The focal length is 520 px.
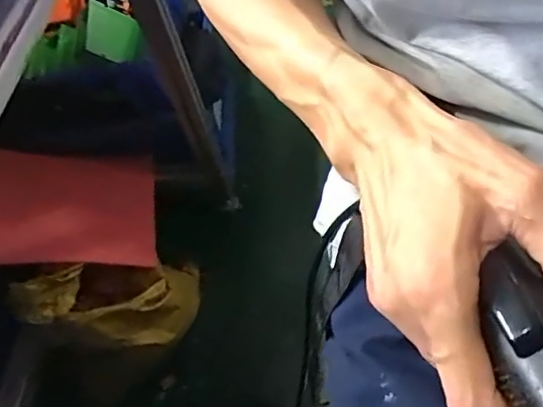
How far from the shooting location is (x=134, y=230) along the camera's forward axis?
1.18 m

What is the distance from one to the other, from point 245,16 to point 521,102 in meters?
0.17

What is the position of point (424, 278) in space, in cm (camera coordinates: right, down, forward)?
(5.6, 2.7, 18.4)

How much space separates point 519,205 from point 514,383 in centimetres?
6.2

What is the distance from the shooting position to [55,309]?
0.90 metres

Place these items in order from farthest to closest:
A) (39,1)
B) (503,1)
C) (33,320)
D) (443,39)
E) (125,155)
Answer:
(125,155)
(33,320)
(39,1)
(443,39)
(503,1)

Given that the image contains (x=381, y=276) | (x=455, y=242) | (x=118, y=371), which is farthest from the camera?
(x=118, y=371)

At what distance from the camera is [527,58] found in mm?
262

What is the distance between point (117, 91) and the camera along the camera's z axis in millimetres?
1129

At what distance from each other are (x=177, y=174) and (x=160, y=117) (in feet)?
0.46

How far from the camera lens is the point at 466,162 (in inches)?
7.70

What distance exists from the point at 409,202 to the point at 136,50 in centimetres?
102.2

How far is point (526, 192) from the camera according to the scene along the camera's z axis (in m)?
0.18

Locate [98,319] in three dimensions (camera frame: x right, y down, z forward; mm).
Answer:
(-269, 184, 879)

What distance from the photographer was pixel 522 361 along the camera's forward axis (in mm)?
170

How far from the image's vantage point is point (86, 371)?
3.043 feet

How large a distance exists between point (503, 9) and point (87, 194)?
0.95m

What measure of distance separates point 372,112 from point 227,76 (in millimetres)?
1081

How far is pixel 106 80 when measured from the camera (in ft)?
3.60

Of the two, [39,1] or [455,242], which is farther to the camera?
[39,1]

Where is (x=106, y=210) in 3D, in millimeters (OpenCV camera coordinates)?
(-327, 13, 1118)

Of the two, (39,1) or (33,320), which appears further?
(33,320)
